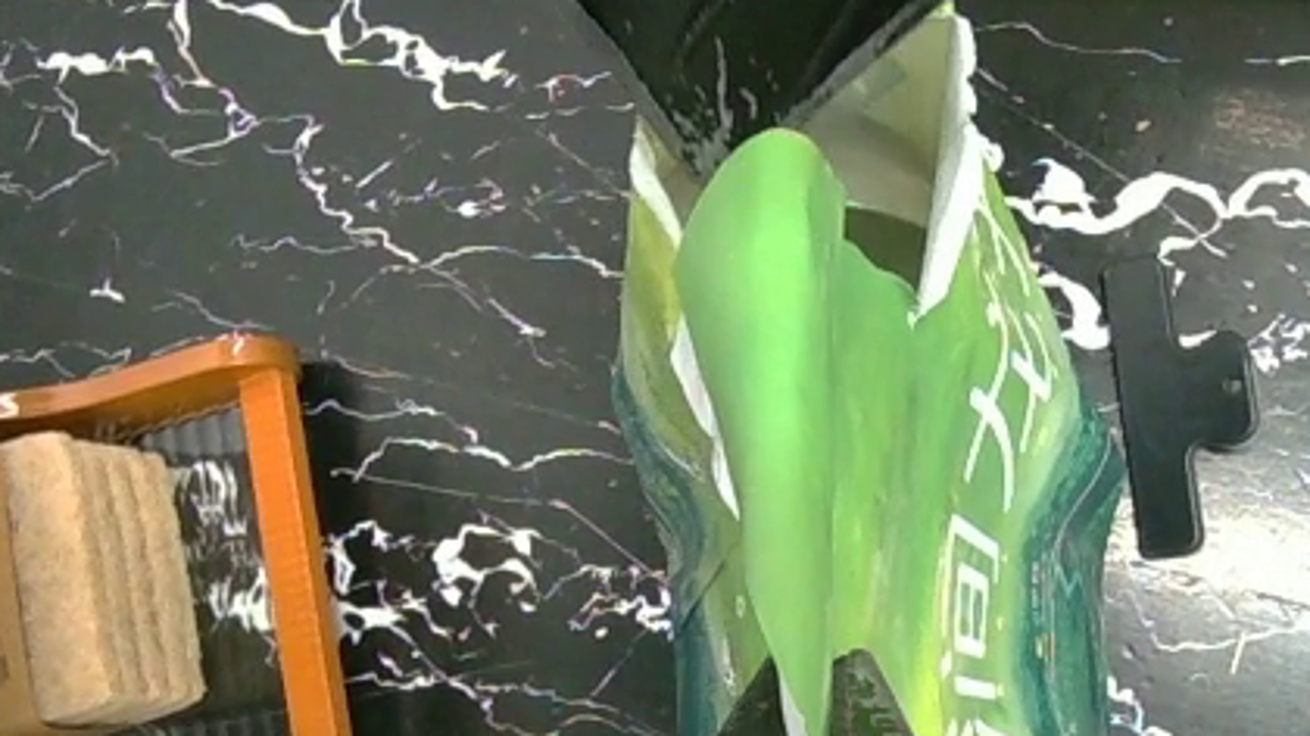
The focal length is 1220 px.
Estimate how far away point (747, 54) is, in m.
0.184
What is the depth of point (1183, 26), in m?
0.420
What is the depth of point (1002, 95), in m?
0.430
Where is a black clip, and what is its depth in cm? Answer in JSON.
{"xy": [1183, 397], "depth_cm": 40.4}
